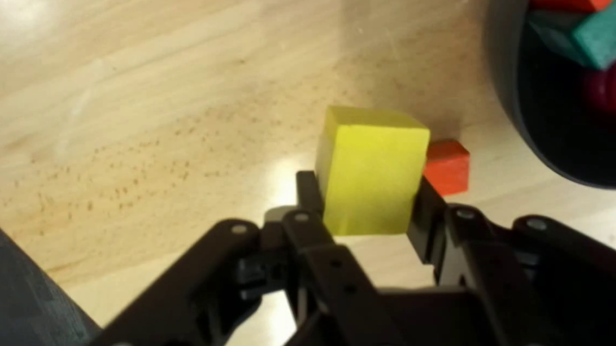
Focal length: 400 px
Quick check: how far is the point at column 243, row 31 from the yellow block at column 375, row 173? A rough figure will do. -> The point at column 243, row 31 and the yellow block at column 375, row 173 are 102 mm apart.
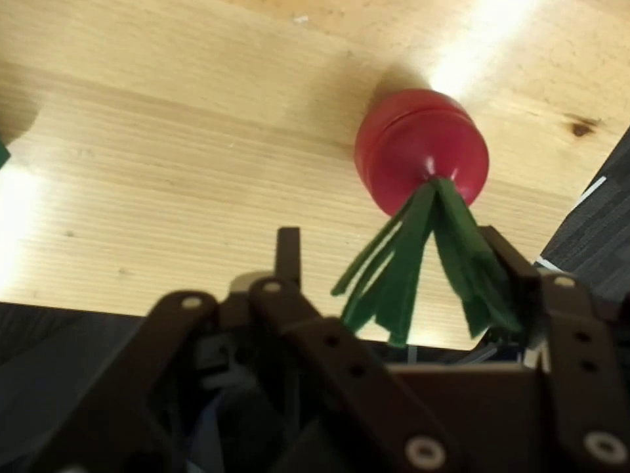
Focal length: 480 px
Quick check: how far is the point at column 489, row 110 from the point at column 56, row 394? A rough figure will do. -> The point at column 489, row 110 and the point at column 56, row 394 are 1120 mm apart.
